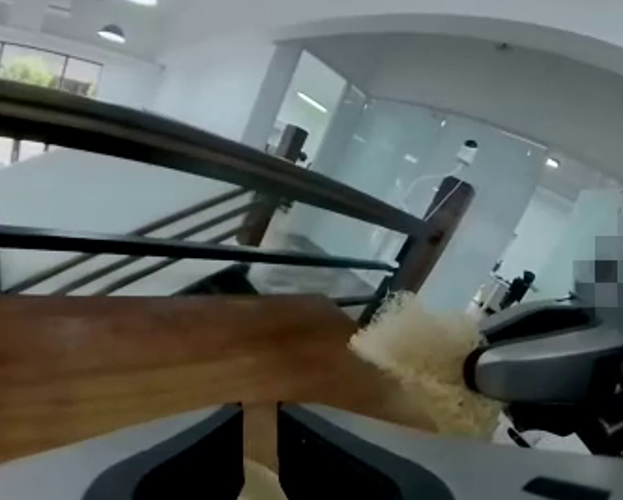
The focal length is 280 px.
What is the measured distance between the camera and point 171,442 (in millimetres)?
63

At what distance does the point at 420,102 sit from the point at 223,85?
8.545 ft

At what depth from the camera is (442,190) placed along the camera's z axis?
1.390 meters

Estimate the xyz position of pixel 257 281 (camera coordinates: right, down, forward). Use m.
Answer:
(-0.476, 0.283, 2.434)

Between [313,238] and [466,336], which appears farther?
[313,238]

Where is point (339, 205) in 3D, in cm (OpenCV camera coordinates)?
(7.6, -12.1, 76.0)

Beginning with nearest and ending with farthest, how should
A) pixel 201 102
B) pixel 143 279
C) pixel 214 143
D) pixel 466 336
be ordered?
1. pixel 466 336
2. pixel 214 143
3. pixel 143 279
4. pixel 201 102

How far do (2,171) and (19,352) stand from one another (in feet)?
5.931

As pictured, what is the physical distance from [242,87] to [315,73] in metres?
1.106

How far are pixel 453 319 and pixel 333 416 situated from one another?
0.077m

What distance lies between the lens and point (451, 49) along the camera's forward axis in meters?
2.287

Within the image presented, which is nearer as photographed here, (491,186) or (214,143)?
(214,143)

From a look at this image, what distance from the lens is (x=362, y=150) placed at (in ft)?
13.336

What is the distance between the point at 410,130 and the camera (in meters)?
3.603

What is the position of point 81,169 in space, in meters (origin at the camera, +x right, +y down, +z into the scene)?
(-1.422, -0.532, 1.373)

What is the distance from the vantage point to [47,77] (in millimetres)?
3793

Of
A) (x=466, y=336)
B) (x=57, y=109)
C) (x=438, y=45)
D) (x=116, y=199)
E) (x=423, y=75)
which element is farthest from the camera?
(x=423, y=75)

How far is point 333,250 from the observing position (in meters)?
4.256

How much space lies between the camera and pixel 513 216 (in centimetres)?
274.7

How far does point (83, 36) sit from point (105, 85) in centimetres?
118.7

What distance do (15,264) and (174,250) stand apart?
198.0 cm

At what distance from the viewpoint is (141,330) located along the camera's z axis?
35.0 cm

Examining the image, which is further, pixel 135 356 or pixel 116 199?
pixel 116 199
